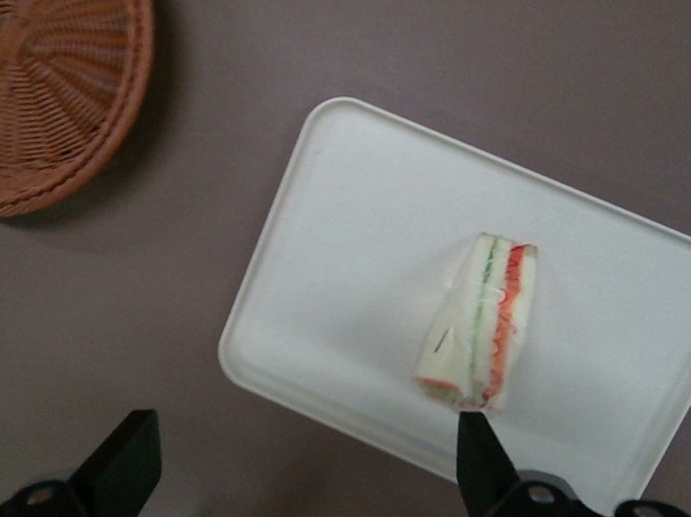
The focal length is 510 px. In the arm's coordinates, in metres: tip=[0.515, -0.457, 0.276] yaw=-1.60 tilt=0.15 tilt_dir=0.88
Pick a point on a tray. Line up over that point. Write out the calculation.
Tray: at (347, 237)
Spot straight below the gripper: (371, 292)
Offset right in the picture ~ -0.020 m
Offset up in the picture ~ 0.047 m
Picture right, in the arm's axes = (cos(yaw), sin(yaw)) = (cos(-1.60), sin(-1.60)) = (-0.029, -1.000)
Picture up, in the arm's axes = (-sin(yaw), cos(yaw)) = (1.000, -0.029)
Move = offset right * picture right + offset up * picture up = -0.020 * (-0.029, -1.000) + 0.047 * (1.000, -0.029) = (0.048, 0.019) m
New position = tip + move = (0.515, -0.457) + (0.048, 0.019) = (0.563, -0.438) m
Length of the move = sqrt(0.048**2 + 0.019**2) = 0.052 m
Already lined up (within 0.02 m)? 0.052 >= 0.02, so no
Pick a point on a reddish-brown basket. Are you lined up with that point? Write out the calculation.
Reddish-brown basket: at (22, 65)
Spot straight below the gripper: (371, 292)
Offset right in the picture ~ -0.299 m
Offset up in the picture ~ 0.196 m
Picture right, in the arm's axes = (cos(yaw), sin(yaw)) = (cos(-1.60), sin(-1.60)) = (-0.029, -1.000)
Picture up, in the arm's axes = (-sin(yaw), cos(yaw)) = (1.000, -0.029)
Move = offset right * picture right + offset up * picture up = -0.299 * (-0.029, -1.000) + 0.196 * (1.000, -0.029) = (0.205, 0.293) m
New position = tip + move = (0.515, -0.457) + (0.205, 0.293) = (0.720, -0.164) m
Length of the move = sqrt(0.205**2 + 0.293**2) = 0.358 m
Lined up (within 0.02 m)? 0.358 >= 0.02, so no
